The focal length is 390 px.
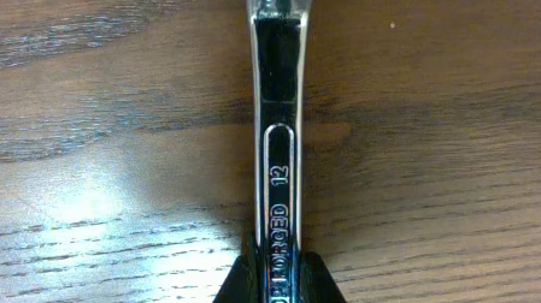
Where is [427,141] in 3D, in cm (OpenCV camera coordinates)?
(3.6, -0.2, 8.9)

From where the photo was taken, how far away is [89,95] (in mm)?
83

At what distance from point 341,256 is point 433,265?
24mm

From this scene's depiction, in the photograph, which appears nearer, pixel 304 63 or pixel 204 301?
pixel 304 63

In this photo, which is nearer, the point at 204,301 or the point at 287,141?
the point at 287,141

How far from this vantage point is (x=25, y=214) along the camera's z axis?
0.092 m

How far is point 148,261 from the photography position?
0.319 ft

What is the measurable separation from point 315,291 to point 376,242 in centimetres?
2.8

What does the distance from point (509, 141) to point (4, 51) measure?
0.112m

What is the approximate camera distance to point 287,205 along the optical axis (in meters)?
0.084

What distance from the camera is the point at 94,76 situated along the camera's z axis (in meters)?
0.082

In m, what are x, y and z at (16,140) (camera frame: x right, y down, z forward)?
(-0.056, -0.003, 0.086)

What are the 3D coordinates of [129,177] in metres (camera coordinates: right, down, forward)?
(-0.032, 0.006, 0.090)

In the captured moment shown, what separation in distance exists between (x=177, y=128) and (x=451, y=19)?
0.204 feet

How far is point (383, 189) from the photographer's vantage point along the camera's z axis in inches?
3.63

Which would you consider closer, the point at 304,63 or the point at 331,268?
the point at 304,63

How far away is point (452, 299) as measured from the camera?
0.104 m

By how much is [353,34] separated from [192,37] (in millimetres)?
33

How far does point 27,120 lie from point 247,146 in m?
0.048

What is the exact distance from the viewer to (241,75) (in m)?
0.083

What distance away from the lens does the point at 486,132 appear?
8.8cm
